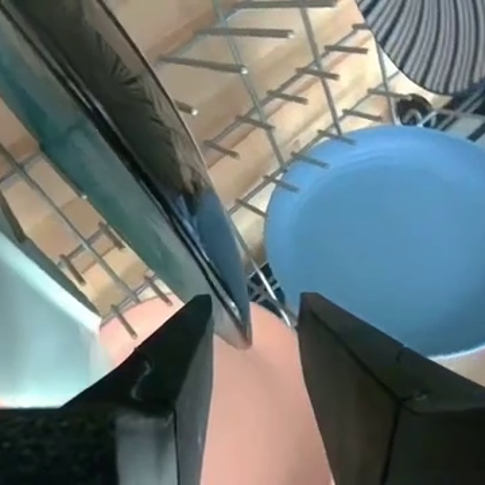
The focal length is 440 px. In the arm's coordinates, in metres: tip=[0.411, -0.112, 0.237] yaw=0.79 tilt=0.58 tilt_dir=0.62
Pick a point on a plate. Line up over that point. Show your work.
Plate: at (408, 233)
Where the gripper would land: (232, 284)
Offset right in the picture ≈ 0.224 m
Offset up in the picture ≈ -0.078 m (measured parallel to the ground, though from here the point appears above the landing spot)
Picture right, in the arm's axes = (cos(yaw), sin(yaw)) = (cos(0.79), sin(0.79)) = (0.704, 0.710)
Picture up, in the arm's axes = (-sin(yaw), cos(yaw)) = (-0.710, 0.704)
Move = offset right × picture right + offset up × picture up = 0.224 × (0.704, 0.710) + (-0.078) × (-0.710, 0.704) = (0.213, 0.104) m
Goal = tip + move = (0.411, -0.112) + (0.213, 0.104) = (0.624, -0.008) m
Distance to move = √(0.213² + 0.104²) = 0.237 m
Lined up before moving (within 0.02 m)? 0.237 ≥ 0.02, so no
